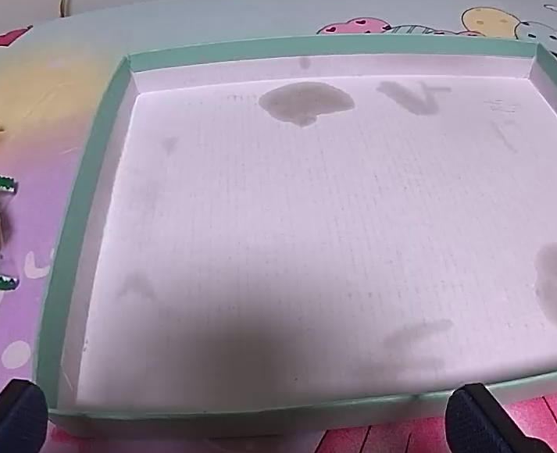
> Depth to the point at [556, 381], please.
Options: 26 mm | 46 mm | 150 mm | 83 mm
150 mm
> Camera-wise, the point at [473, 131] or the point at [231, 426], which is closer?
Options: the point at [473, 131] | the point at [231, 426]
the point at [231, 426]
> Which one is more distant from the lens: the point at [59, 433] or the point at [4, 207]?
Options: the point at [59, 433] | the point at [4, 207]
the point at [4, 207]
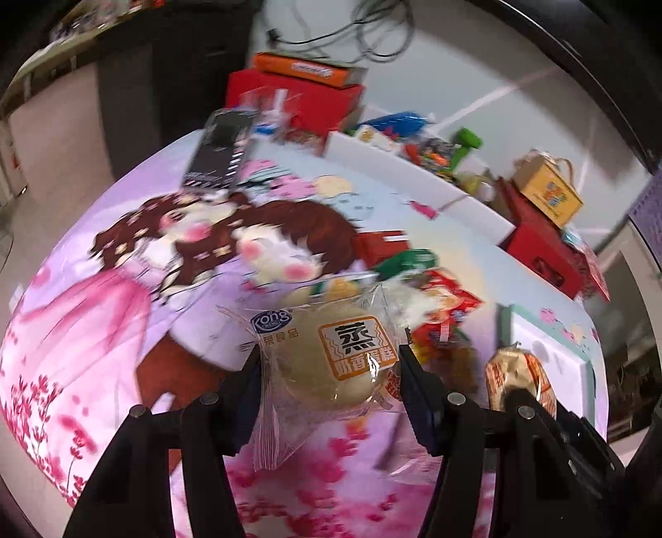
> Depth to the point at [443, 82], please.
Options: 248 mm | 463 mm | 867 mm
463 mm
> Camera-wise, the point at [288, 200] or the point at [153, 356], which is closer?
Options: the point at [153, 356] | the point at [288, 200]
the point at [153, 356]
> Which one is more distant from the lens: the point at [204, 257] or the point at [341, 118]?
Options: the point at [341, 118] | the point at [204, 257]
the point at [341, 118]
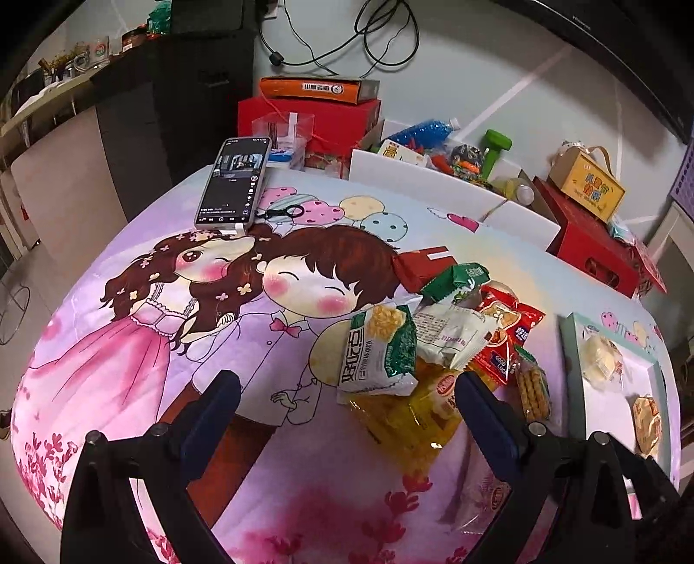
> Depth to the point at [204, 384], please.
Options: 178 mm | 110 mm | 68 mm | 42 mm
178 mm
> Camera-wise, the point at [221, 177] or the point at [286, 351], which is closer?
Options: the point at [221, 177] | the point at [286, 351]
the point at [286, 351]
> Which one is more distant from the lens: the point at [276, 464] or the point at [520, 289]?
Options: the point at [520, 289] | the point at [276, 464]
the point at [520, 289]
